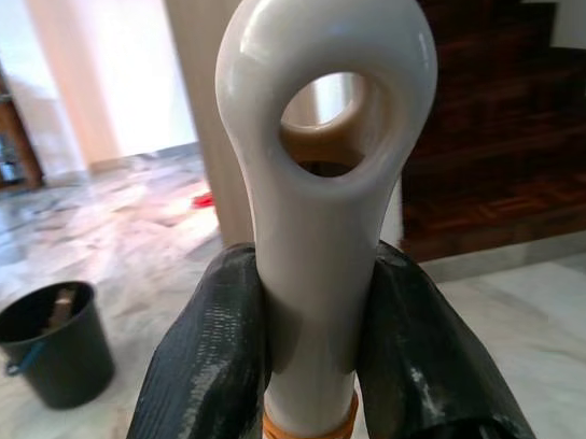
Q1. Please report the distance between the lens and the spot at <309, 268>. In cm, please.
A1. 6.9

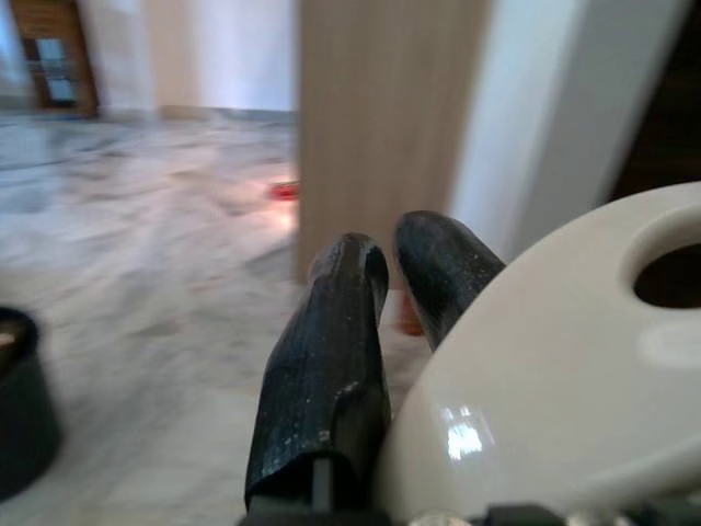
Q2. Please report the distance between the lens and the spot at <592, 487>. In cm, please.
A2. 6.6

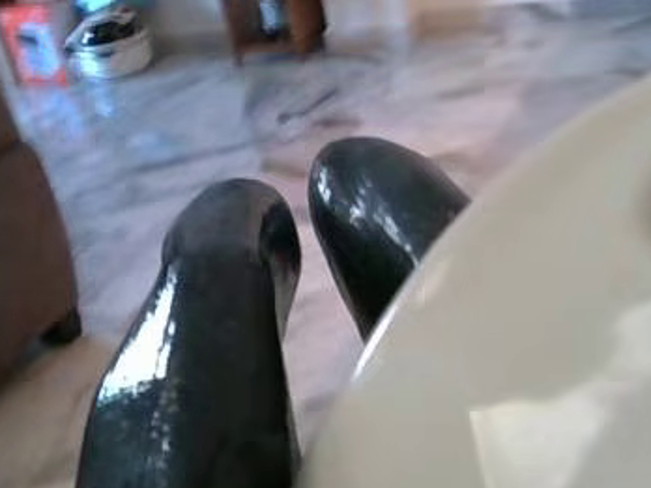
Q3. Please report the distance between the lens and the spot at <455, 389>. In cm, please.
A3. 8.4

